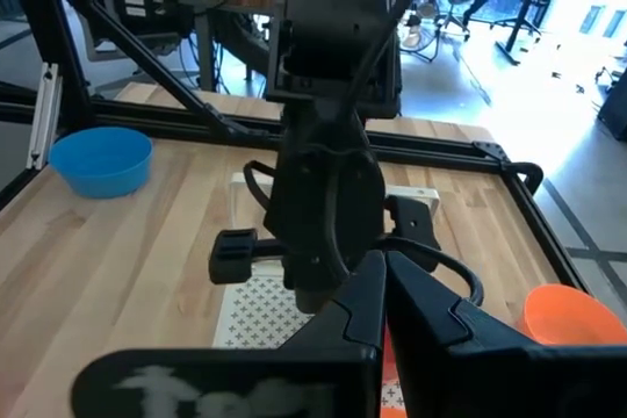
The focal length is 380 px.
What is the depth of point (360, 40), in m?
0.225
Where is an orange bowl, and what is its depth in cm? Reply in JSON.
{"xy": [566, 318], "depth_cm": 44.7}
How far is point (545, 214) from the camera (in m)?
2.152
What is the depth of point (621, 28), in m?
4.270
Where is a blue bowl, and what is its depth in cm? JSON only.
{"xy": [101, 156], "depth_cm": 53.4}
